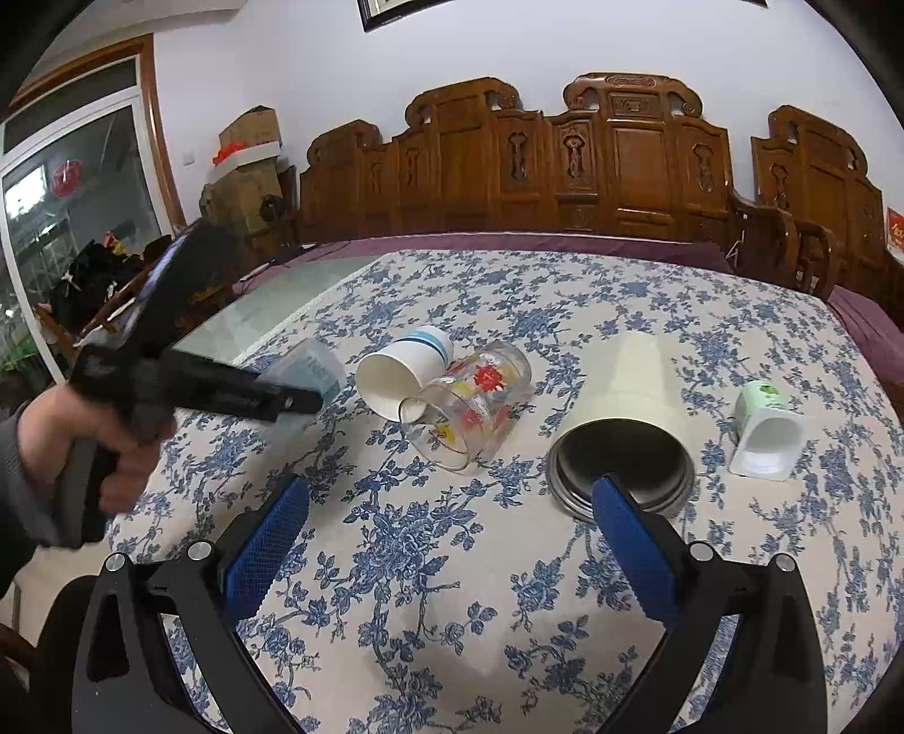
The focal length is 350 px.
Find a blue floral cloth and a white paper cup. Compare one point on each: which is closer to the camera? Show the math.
Blue floral cloth: pixel (431, 597), depth ≈ 18.2 cm
White paper cup: pixel (390, 375), depth ≈ 29.8 cm
Comparison: 18.2 < 29.8
Answer: blue floral cloth
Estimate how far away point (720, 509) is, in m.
0.179
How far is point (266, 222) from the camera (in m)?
1.592
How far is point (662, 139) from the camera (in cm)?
82.4
